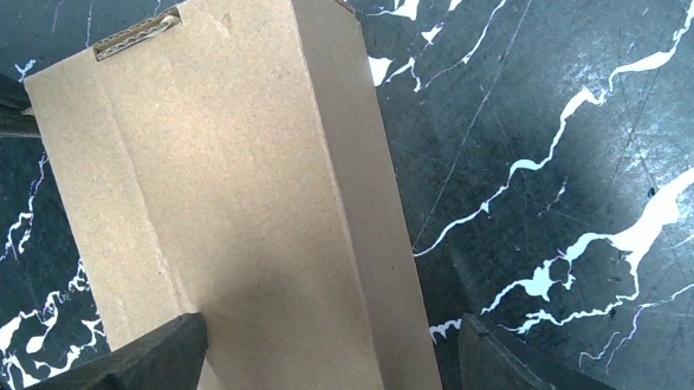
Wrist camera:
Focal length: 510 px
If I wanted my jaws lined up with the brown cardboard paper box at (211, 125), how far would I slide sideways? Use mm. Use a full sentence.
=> The side offset from the fingertips to the brown cardboard paper box at (211, 125) works out to 29 millimetres to the left.
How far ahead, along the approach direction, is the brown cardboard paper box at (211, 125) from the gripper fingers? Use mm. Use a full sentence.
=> The forward offset of the brown cardboard paper box at (211, 125) from the gripper's fingertips along the tool axis is 30 millimetres.
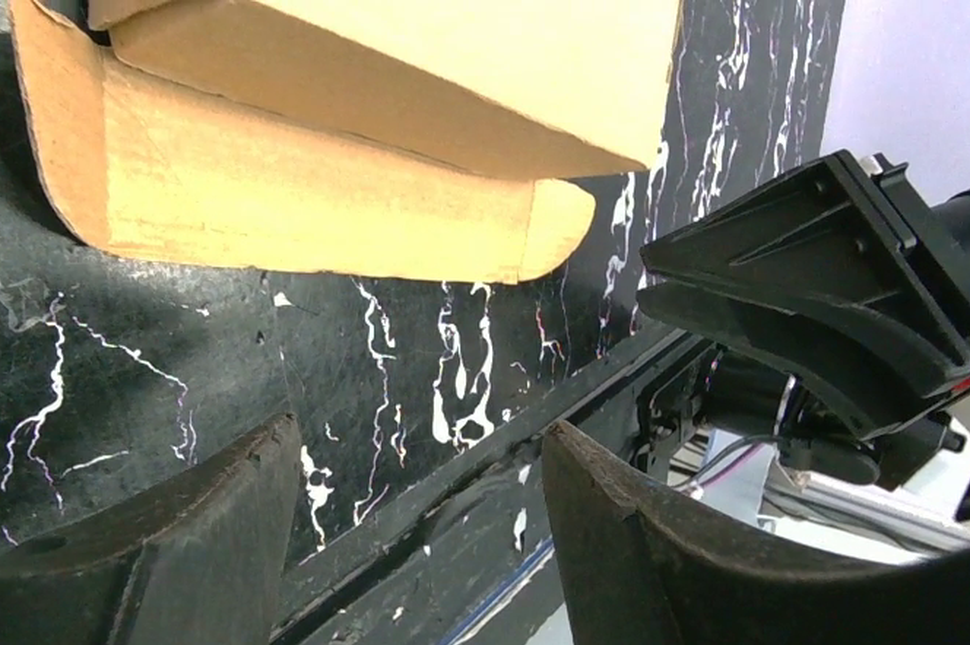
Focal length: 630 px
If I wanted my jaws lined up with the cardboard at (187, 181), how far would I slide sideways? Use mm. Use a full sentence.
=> The side offset from the fingertips to the cardboard at (187, 181) works out to 59 millimetres to the left.
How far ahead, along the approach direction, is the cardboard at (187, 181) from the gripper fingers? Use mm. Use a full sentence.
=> The forward offset of the cardboard at (187, 181) from the gripper's fingertips along the tool axis is 56 millimetres.
